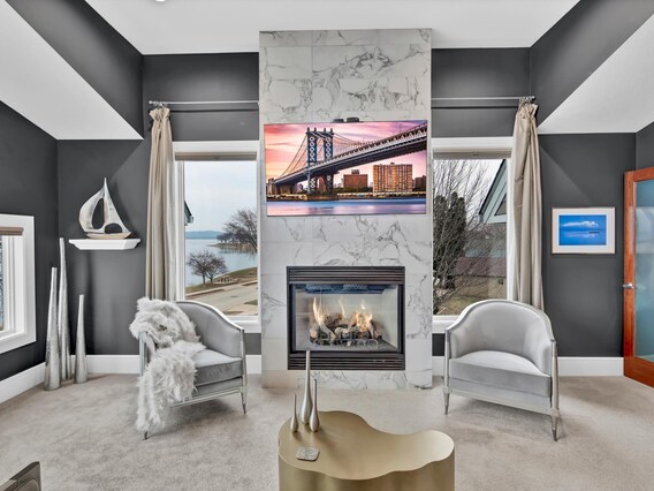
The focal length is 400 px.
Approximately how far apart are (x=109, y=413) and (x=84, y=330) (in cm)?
121

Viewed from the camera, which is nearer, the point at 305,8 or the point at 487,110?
the point at 305,8

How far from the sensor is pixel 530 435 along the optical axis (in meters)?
2.67

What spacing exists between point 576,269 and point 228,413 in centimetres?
339

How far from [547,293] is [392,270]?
1582mm

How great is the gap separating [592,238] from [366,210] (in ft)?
7.20

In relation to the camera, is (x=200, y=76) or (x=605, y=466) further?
(x=200, y=76)

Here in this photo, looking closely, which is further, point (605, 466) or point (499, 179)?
point (499, 179)

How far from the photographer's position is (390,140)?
3414 millimetres

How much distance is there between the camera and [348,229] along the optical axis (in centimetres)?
355

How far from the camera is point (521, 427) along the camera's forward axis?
2.78 meters

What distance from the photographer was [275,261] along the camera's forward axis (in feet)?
11.7

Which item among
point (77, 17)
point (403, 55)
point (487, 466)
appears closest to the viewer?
point (487, 466)

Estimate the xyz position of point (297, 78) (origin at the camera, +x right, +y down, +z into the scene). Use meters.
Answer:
(-0.26, -1.47, 3.52)

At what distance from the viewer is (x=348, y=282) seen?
3560mm

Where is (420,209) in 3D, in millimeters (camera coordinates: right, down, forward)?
(810, -314, 3458)

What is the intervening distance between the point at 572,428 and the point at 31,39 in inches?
177

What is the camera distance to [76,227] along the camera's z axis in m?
3.84

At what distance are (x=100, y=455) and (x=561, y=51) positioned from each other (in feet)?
14.9

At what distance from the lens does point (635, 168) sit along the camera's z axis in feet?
12.4

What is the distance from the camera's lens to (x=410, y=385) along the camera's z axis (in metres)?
3.50

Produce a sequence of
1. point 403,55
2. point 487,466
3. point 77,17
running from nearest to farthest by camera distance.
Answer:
point 487,466
point 77,17
point 403,55

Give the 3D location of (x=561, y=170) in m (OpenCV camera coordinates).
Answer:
(2.22, -0.72, 3.82)
